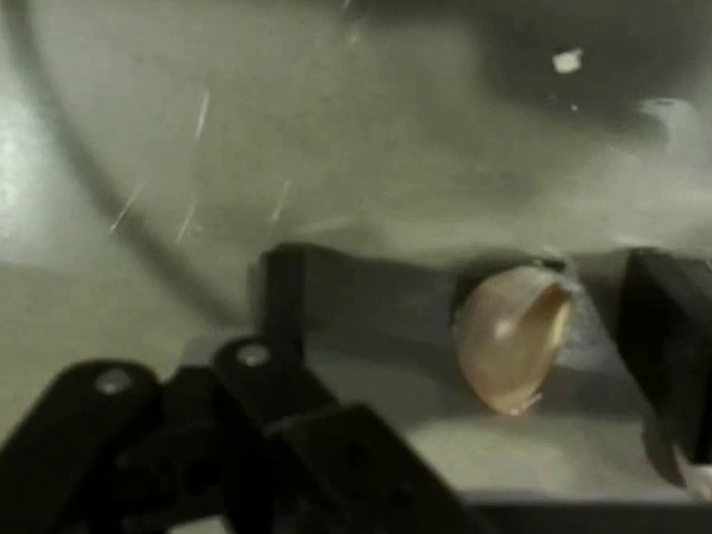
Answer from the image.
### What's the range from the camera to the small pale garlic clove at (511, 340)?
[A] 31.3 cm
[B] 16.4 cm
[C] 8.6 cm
B

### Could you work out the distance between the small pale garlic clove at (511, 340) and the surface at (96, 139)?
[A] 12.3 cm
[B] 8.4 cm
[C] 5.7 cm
B

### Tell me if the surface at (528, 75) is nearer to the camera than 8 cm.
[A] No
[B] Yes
A

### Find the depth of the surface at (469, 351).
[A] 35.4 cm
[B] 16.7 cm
B

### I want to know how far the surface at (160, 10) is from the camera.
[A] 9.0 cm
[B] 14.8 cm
B

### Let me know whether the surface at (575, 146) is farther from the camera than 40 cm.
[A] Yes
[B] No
B

